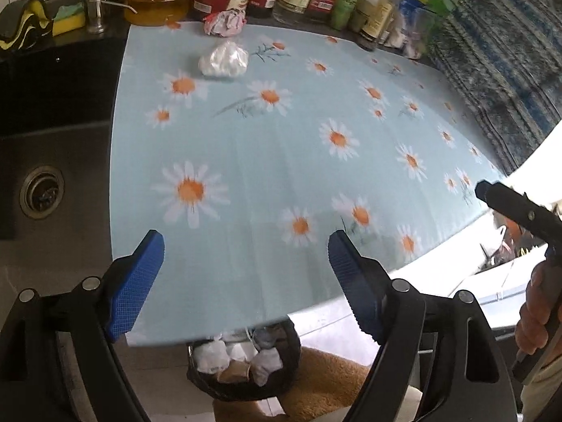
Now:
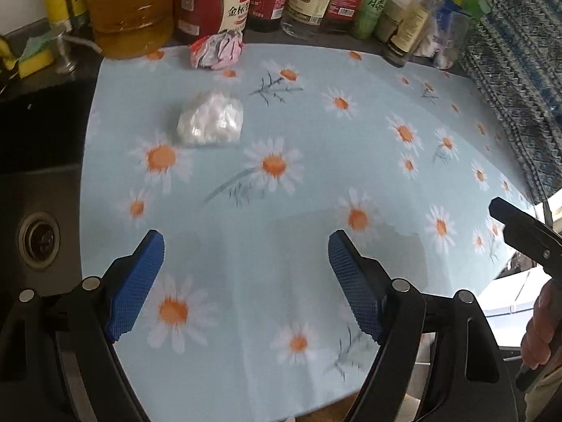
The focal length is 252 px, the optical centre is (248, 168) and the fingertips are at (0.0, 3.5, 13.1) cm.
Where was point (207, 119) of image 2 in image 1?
[223, 55]
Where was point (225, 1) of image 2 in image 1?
out of view
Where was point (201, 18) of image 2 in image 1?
out of view
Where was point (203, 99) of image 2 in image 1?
[221, 44]
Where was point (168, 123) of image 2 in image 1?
[189, 66]
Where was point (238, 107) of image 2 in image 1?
[246, 52]
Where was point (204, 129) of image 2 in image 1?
[220, 62]
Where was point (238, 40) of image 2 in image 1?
[242, 16]
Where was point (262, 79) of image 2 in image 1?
[258, 46]
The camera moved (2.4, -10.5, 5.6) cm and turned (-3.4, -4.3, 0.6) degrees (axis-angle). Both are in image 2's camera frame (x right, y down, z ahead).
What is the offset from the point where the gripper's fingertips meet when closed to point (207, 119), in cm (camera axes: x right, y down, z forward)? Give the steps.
Same point in image 1: (223, 55)
Lens distortion: too large to triangulate
Depth by eye ~ 20.4 cm
Right of the camera ~ -3.4 cm
Down from the camera ~ -4.1 cm
Offset = (right, down, depth) - fingertips = (-3.4, -4.1, 20.4) - (0.0, 3.5, 13.1) = (-3.4, -7.6, 7.3) cm
If I closed now, would that point be between the fingertips? no
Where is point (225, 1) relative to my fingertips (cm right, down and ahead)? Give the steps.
Same point in image 1: out of view, so can't triangulate
Depth by eye ~ 24.5 cm
Right of the camera ~ -2.6 cm
Down from the camera ~ -19.4 cm
Offset = (right, down, depth) - fingertips = (-2.6, -19.4, 24.5) - (0.0, 3.5, 13.1) = (-2.6, -22.9, 11.4) cm
If I closed now, would that point be between the fingertips? no
